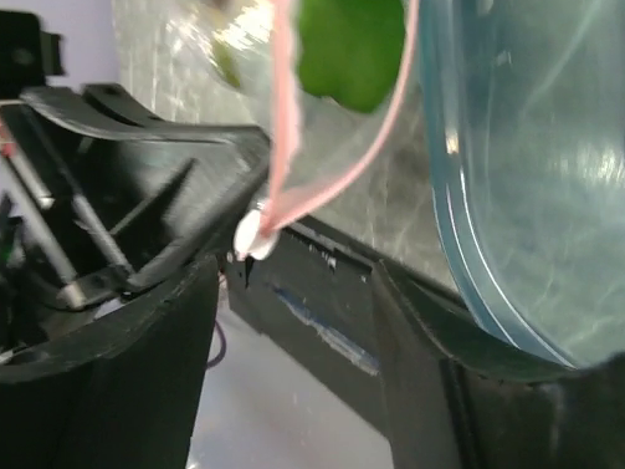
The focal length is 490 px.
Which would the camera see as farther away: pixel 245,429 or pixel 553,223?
Pixel 245,429.
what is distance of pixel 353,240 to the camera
34.7 cm.
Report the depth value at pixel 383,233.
32.0 cm.
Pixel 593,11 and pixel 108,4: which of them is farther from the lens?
Pixel 108,4.
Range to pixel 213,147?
17.7 cm.
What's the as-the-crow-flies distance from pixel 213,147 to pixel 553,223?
15.8 cm.
